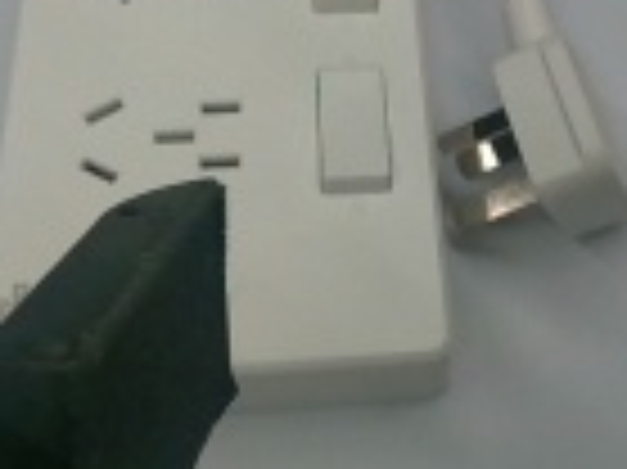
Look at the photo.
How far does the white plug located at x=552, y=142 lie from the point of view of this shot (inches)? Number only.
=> 7.3
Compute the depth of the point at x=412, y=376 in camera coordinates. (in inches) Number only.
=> 7.3
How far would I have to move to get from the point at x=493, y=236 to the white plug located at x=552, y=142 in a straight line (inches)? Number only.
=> 1.3
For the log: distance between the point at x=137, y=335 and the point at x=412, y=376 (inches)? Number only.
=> 4.4
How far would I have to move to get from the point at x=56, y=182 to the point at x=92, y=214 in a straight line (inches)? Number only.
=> 0.4
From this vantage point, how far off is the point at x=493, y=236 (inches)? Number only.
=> 8.3
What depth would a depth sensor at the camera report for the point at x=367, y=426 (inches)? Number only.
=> 7.7
